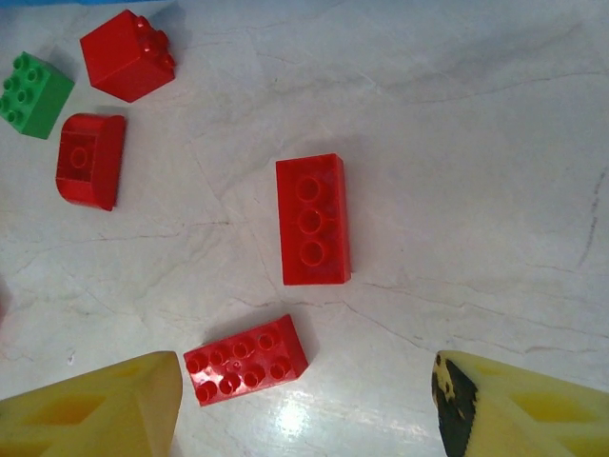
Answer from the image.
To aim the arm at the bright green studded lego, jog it 0.181 m to the left and 0.047 m up.
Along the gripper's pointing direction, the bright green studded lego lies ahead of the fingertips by 0.199 m.
